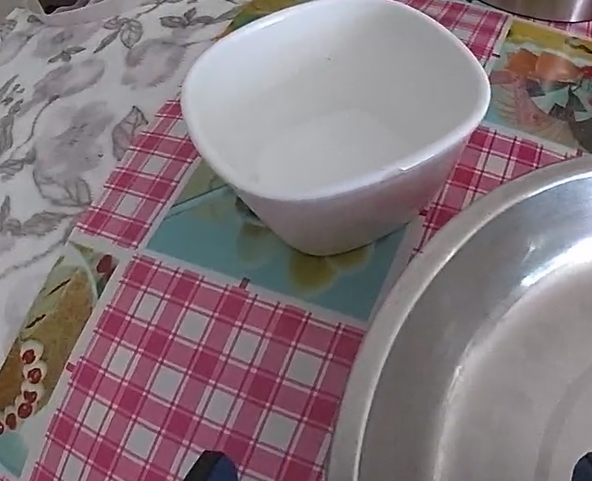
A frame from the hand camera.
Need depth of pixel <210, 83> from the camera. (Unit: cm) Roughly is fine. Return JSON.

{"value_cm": 20}

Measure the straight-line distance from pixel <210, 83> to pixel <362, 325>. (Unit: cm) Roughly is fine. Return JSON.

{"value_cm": 12}

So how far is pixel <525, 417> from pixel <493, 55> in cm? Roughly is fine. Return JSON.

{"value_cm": 22}

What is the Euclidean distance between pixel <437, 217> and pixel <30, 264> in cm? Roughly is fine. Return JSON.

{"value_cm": 21}

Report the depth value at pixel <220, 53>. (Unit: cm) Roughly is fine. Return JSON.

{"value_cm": 21}

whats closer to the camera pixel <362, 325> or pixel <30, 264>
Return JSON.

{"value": "pixel <362, 325>"}

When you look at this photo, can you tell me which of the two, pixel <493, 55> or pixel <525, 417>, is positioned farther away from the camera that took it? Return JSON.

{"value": "pixel <493, 55>"}

